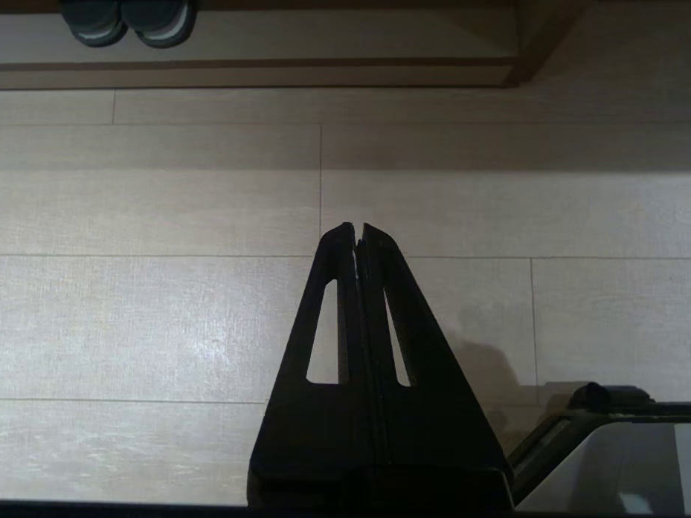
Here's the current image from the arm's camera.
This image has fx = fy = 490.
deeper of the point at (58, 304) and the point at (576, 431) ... the point at (58, 304)
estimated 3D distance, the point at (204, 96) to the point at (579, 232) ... 56cm
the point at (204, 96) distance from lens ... 70cm
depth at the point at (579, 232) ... 68cm
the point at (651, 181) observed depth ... 70cm
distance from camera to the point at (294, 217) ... 67cm
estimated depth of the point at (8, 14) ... 63cm
